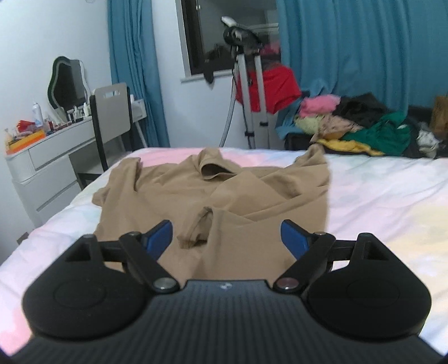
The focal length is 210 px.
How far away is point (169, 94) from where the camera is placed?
1681mm

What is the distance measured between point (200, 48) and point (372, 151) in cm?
150.8

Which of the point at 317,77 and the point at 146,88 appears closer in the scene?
the point at 317,77

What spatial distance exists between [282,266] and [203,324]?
0.645ft

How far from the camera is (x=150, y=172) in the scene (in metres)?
0.449

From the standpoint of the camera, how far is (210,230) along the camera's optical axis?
24.7 centimetres

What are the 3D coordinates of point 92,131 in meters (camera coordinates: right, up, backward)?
(-0.859, 0.319, -1.149)

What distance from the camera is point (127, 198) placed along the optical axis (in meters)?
0.380

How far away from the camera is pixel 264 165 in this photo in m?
0.457

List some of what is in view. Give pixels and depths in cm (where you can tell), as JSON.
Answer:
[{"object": "white dresser", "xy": [49, 168], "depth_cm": 86.8}, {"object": "tan shirt", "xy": [224, 195], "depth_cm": 31.7}, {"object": "tripod", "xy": [252, 83]}, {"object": "bed", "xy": [379, 201], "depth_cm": 29.5}]

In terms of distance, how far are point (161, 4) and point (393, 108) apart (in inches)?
80.52

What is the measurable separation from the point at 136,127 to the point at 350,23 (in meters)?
1.817

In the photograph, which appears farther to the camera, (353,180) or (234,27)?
(234,27)

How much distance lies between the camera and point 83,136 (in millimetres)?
1080

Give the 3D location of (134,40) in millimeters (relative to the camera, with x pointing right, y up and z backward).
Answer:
(-783, 1209, -1387)

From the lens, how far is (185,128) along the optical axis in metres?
1.780

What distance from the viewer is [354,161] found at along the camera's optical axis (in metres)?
0.422

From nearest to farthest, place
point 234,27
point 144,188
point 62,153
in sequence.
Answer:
point 144,188
point 234,27
point 62,153
